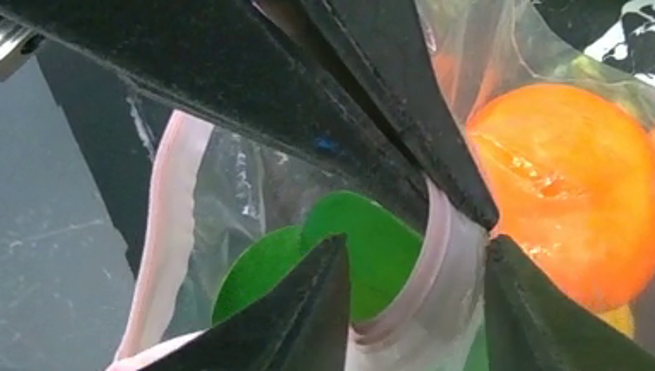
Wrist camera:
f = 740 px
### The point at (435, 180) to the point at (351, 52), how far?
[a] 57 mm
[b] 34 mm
[b] 34 mm

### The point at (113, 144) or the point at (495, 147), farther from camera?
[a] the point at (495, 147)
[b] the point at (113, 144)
[b] the point at (113, 144)

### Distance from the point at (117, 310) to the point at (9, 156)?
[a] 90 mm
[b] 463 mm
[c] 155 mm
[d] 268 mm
[c] 155 mm

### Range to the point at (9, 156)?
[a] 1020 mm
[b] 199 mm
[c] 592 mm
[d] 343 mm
[c] 592 mm

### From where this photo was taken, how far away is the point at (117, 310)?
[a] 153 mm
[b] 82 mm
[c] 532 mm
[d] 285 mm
[c] 532 mm

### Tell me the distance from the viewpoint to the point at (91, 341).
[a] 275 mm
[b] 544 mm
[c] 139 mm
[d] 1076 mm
[b] 544 mm

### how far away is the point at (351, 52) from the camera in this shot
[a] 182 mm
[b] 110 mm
[b] 110 mm

